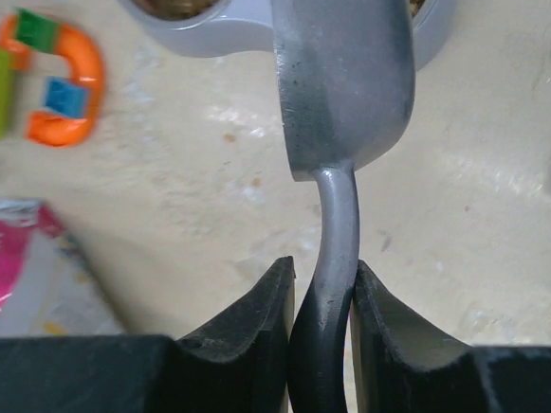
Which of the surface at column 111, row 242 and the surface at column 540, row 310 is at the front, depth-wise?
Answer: The surface at column 540, row 310
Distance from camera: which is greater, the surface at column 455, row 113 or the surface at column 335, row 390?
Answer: The surface at column 455, row 113
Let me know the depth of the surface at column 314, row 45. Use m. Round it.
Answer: 0.11 m
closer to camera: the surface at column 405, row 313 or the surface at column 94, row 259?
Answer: The surface at column 405, row 313
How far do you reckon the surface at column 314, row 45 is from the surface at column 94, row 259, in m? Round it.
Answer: 0.45 m
